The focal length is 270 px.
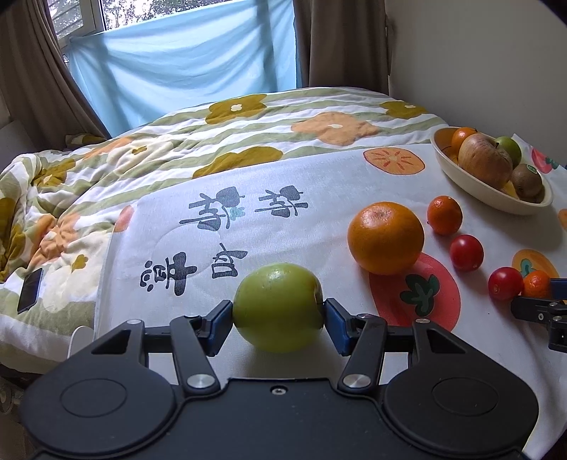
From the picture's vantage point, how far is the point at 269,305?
5.01 inches

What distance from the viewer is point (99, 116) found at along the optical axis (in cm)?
115.5

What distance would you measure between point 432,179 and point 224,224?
0.821 feet

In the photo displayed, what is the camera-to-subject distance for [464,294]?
17.2cm

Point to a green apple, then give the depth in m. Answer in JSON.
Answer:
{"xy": [278, 307], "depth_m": 0.126}

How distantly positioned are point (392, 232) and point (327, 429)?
151 millimetres

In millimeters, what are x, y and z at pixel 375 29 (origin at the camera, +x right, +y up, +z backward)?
(532, 1190, -1009)

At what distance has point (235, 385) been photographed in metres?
0.06

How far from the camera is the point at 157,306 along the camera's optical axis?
0.19 metres

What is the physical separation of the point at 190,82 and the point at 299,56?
0.63 m

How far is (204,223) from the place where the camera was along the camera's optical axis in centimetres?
25.8

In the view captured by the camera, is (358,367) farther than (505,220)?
No

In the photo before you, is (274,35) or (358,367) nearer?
(358,367)

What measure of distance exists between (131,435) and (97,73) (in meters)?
1.70

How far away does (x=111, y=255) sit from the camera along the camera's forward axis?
0.746 ft

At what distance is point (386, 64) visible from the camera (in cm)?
113.7

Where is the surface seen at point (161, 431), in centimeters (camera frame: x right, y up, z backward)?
(-2.5, -4.0, -4.2)

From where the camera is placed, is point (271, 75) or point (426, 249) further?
point (271, 75)
